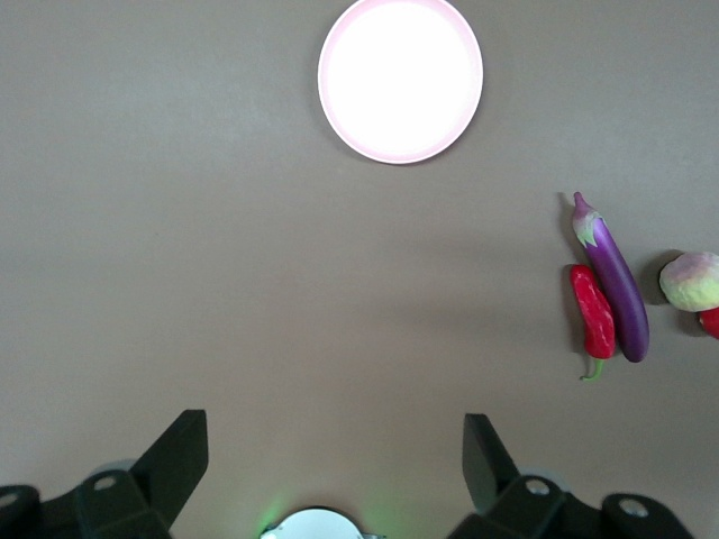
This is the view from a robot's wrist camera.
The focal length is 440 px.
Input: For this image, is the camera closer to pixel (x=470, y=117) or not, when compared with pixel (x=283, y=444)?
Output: Yes
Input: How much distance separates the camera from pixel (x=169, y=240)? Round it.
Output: About 60 cm
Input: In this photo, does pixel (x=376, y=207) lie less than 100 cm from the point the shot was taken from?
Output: Yes
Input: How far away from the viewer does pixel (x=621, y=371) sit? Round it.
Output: About 63 cm
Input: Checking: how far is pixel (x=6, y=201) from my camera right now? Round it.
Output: About 59 cm
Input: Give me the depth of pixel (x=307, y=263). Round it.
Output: About 60 cm
